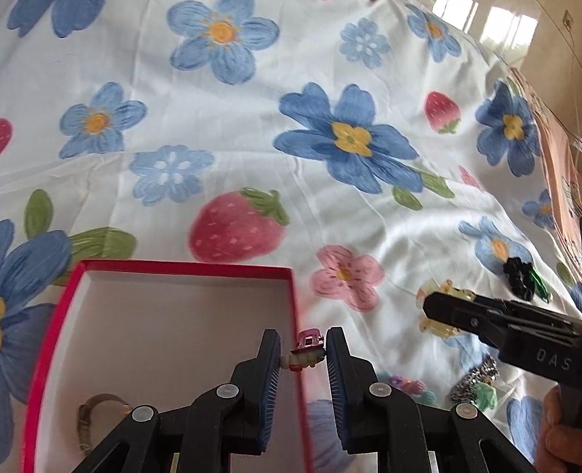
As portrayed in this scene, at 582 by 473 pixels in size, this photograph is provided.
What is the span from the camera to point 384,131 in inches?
20.64

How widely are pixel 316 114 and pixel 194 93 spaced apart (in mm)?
217

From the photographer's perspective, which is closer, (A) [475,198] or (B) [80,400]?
(B) [80,400]

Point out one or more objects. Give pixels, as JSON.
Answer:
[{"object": "mesh strap", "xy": [99, 415]}]

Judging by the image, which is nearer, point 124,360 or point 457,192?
point 124,360

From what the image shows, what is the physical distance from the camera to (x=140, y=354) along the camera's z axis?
0.632ft

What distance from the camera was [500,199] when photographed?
59.2 cm

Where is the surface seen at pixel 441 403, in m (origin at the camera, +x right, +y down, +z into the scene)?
(0.133, 0.145, 0.192)

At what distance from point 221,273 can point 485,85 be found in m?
0.793

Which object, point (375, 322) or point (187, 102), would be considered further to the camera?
point (187, 102)

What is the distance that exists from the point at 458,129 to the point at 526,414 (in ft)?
2.089

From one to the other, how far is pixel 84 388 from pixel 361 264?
29.5 cm

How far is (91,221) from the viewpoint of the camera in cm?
27.5

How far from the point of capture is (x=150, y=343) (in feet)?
0.663

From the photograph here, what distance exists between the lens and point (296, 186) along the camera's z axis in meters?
0.369

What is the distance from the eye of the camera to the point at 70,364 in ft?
0.555

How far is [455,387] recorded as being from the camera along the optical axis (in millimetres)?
206

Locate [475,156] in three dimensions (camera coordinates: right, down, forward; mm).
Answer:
(473, -222, 603)
